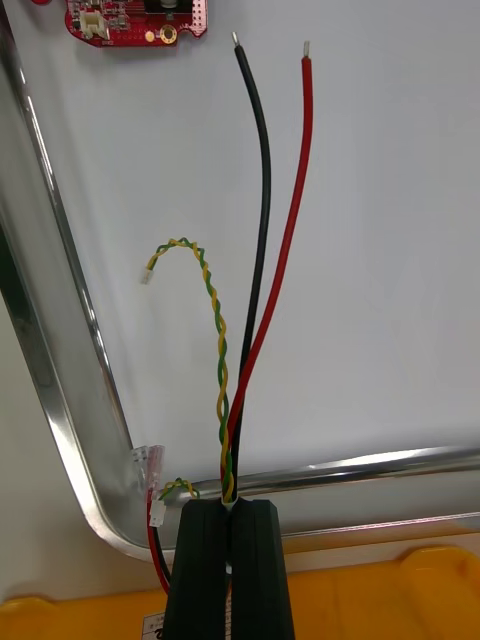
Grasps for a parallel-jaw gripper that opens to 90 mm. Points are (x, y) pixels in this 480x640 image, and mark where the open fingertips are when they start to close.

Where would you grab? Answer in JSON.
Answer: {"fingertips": [[253, 228], [316, 243]]}

